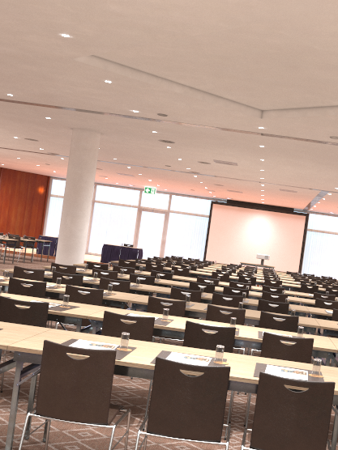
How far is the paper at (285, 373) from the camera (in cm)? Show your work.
Edge pixels: (264, 369), (308, 376)
Physical span ≈ 29.3 cm
Apparent span = √((308 - 264)² + (376 - 369)²) = 45 px
Focal length ≈ 720 px
Depth = focal length · physical span / apparent span = 720 · 29.3 / 45 = 468.8 cm
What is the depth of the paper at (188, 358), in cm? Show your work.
Edge pixels: (167, 356), (210, 362)
Physical span ≈ 28.9 cm
Apparent span = √((210 - 167)² + (362 - 356)²) = 43 px
Depth = focal length · physical span / apparent span = 720 · 28.9 / 43 = 483.9 cm
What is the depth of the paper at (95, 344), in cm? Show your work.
Edge pixels: (71, 342), (117, 347)
Physical span ≈ 30.7 cm
Apparent span = √((117 - 71)² + (347 - 342)²) = 46 px
Depth = focal length · physical span / apparent span = 720 · 30.7 / 46 = 480.5 cm
